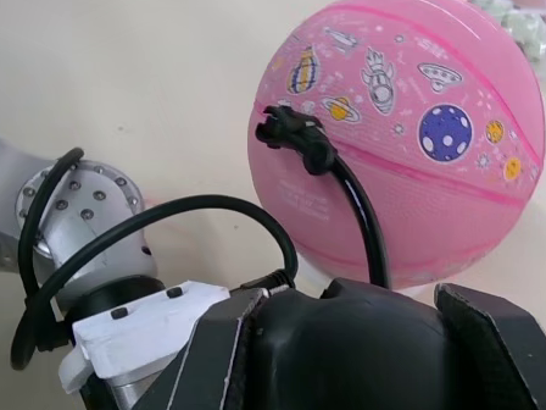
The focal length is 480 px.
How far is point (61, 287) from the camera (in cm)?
19.9
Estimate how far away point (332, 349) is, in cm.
7.3
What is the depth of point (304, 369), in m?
0.07
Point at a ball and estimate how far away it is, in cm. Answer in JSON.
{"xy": [423, 94], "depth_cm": 22.3}
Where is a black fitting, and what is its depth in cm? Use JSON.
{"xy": [288, 129], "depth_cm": 21.0}
